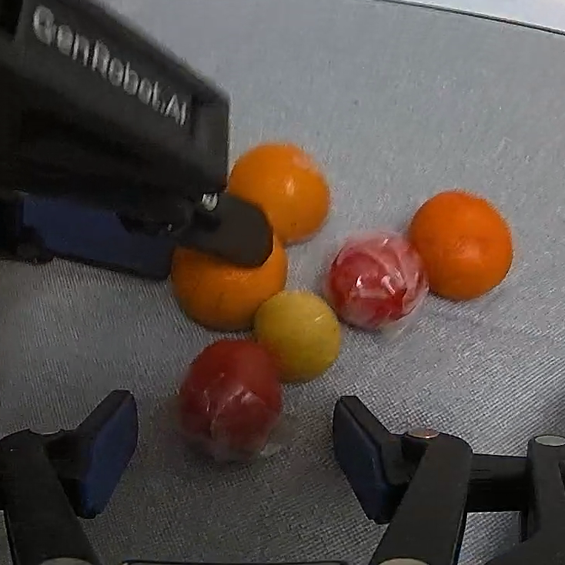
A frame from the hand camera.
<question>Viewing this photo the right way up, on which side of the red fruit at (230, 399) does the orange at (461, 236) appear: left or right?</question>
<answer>right</answer>
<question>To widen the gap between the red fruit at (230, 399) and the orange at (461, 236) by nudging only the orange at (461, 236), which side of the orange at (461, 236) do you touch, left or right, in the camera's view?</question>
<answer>left</answer>
